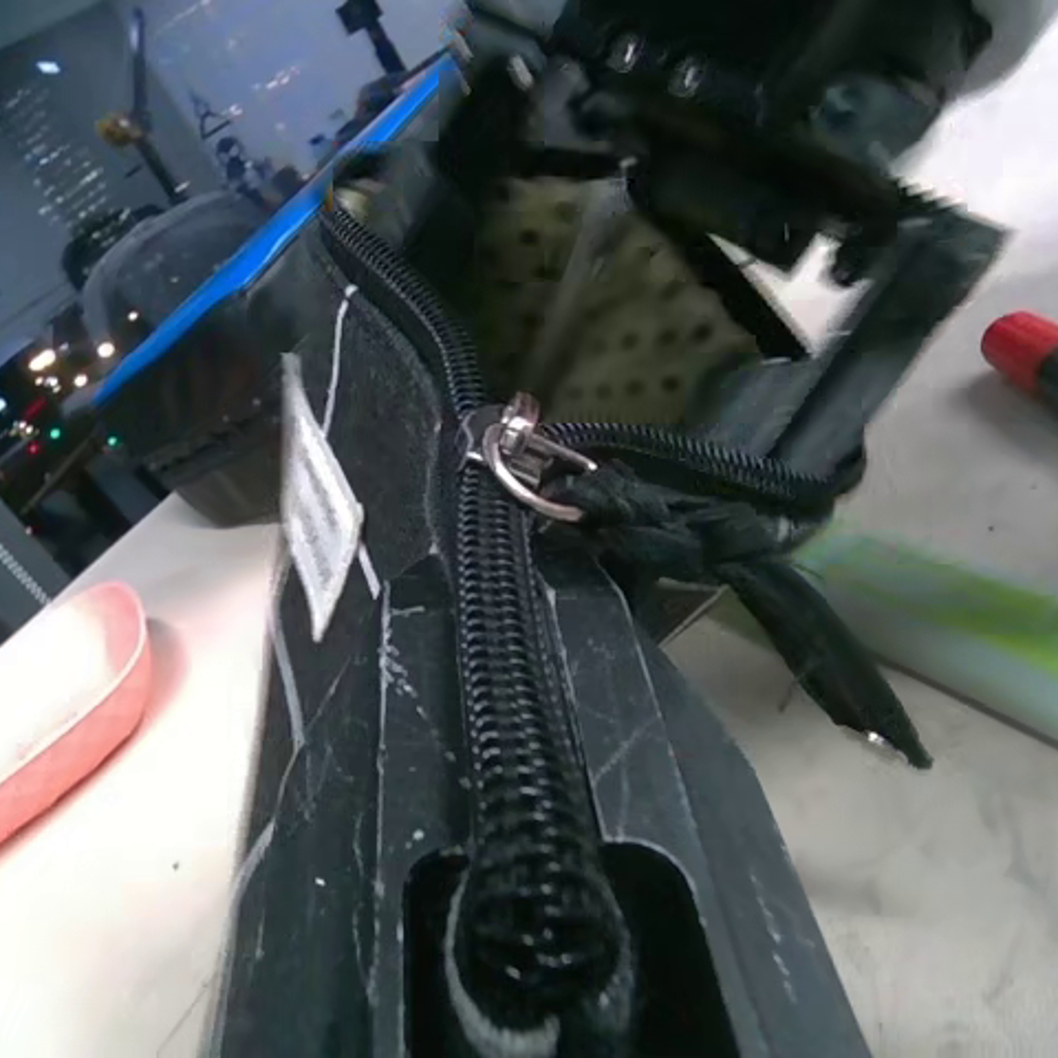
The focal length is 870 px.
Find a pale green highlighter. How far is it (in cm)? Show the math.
Pixel: (964, 629)
Opposite edges: (938, 686), (990, 574)
Apparent span = sqrt((990 - 938)^2 + (686 - 574)^2) = 123 px
Real span ≈ 2.5 cm
Depth = focal length * real span / apparent span = 870 * 2.5 / 123 = 17.7 cm
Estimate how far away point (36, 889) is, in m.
0.30
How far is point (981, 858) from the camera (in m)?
0.14
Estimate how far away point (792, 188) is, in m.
0.14
